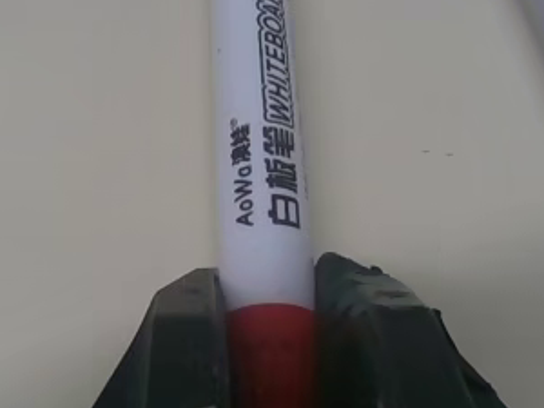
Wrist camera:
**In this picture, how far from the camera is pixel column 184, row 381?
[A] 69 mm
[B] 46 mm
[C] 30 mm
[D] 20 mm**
A

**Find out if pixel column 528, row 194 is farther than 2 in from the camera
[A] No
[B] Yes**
B

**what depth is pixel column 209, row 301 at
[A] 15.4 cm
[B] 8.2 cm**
B

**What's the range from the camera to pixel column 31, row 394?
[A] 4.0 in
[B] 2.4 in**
A

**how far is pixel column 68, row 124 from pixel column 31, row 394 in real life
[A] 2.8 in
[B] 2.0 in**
B

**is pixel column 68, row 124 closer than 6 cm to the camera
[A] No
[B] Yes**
A

